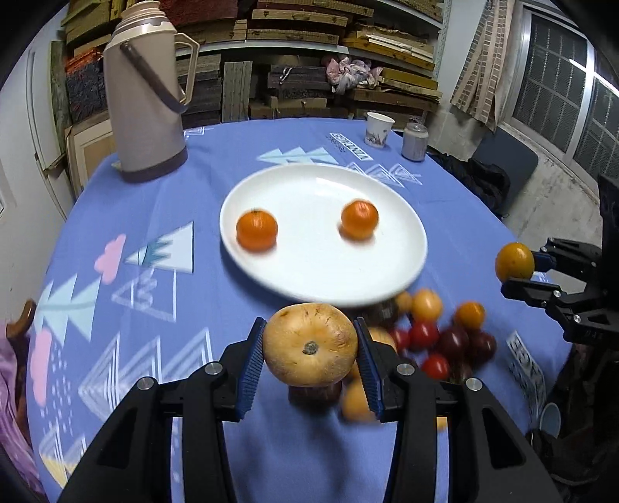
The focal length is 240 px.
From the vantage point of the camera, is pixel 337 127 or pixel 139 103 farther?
pixel 337 127

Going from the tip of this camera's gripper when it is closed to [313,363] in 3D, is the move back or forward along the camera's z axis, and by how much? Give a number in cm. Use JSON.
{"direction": "back", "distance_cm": 3.6}

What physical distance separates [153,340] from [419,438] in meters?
0.231

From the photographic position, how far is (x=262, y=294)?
23.9cm

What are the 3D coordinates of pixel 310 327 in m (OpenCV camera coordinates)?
(0.000, 0.028, 0.101)

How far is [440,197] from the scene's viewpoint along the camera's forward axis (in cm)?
42.0

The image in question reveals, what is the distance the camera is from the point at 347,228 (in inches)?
11.11

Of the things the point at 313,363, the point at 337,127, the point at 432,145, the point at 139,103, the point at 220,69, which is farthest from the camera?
the point at 432,145

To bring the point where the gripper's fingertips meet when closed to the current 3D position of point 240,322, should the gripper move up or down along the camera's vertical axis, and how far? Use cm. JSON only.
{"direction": "down", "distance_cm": 2.1}

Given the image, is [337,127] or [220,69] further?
[220,69]

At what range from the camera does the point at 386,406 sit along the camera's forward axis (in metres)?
0.064

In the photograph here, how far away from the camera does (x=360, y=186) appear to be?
358mm

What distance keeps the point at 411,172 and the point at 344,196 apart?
0.778 ft

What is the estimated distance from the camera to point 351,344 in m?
0.102

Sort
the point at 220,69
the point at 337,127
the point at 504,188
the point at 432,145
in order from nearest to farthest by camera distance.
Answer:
the point at 337,127, the point at 504,188, the point at 220,69, the point at 432,145

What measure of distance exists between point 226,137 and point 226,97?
0.906 metres

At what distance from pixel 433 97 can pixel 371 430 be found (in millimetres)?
1910

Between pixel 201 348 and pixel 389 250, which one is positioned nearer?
pixel 201 348

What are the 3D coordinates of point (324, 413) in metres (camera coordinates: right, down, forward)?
(0.011, 0.123, 0.168)

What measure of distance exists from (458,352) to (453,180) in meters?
0.474

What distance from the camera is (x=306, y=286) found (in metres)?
0.242

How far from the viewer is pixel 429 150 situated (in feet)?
4.442

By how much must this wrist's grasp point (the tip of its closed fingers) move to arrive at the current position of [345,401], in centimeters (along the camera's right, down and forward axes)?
(2.6, 6.6, 2.2)

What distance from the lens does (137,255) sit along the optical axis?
0.823ft

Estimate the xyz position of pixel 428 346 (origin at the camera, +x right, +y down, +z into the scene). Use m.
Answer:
(0.113, 0.079, 0.197)

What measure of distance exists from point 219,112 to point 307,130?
0.921 m

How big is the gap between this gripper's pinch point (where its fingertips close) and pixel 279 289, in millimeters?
77
